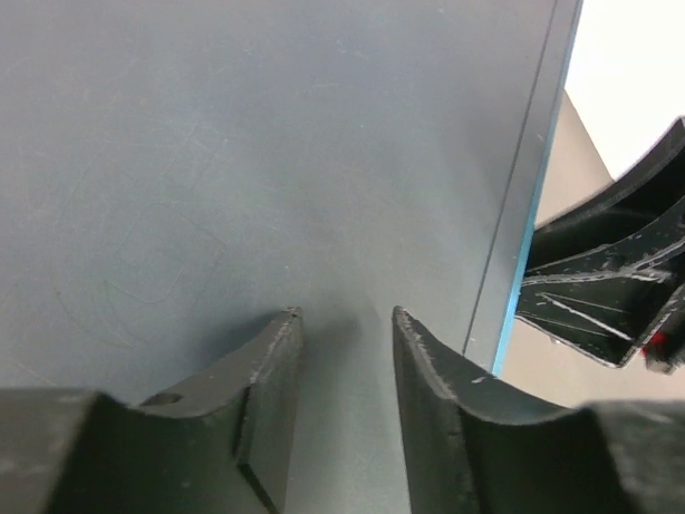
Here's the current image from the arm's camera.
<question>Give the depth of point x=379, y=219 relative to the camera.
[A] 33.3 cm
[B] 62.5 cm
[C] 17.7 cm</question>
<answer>[C] 17.7 cm</answer>
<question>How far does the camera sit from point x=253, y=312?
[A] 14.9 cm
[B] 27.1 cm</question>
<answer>[A] 14.9 cm</answer>
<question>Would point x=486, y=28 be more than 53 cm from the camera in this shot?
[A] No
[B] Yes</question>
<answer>[A] No</answer>
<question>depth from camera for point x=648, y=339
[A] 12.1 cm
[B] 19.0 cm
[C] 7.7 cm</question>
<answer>[B] 19.0 cm</answer>
